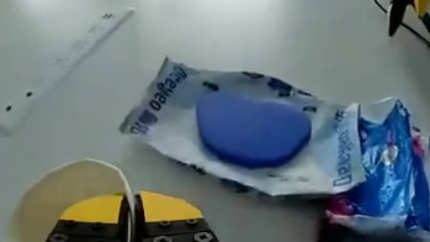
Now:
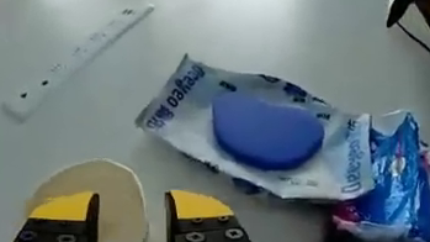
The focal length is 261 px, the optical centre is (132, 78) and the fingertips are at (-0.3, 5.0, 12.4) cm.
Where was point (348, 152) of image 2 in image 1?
[338, 144]
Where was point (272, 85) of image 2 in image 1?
[256, 82]
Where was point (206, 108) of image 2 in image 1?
[189, 109]
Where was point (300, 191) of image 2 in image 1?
[290, 188]
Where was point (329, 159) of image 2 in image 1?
[318, 153]
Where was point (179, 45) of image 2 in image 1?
[161, 46]
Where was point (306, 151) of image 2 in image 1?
[294, 146]
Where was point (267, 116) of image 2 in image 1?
[253, 113]
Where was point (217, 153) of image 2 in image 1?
[203, 155]
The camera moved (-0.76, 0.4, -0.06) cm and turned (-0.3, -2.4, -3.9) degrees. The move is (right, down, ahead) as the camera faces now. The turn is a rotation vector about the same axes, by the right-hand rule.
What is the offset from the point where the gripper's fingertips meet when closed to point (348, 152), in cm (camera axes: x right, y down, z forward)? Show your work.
In image 1: (338, 144)
Lens distortion: too large to triangulate
Estimated depth ≈ 15.5 cm
Right of the camera ≈ 18.1 cm
Down from the camera ≈ 6.1 cm
Offset = (right, down, depth) - fingertips = (18.1, 6.1, 15.5) - (-0.3, 5.0, 12.4) = (18.4, 1.1, 3.1) cm
If I closed now, would that point be between the fingertips? no
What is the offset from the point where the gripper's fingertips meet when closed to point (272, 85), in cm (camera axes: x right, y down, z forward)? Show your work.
In image 1: (256, 82)
Lens distortion: too large to triangulate
Estimated depth ≈ 24.0 cm
Right of the camera ≈ 14.4 cm
Down from the camera ≈ 0.7 cm
Offset = (right, down, depth) - fingertips = (14.4, 0.7, 24.0) - (-0.3, 5.0, 12.4) = (14.7, -4.3, 11.6) cm
If I closed now, would that point be between the fingertips? no
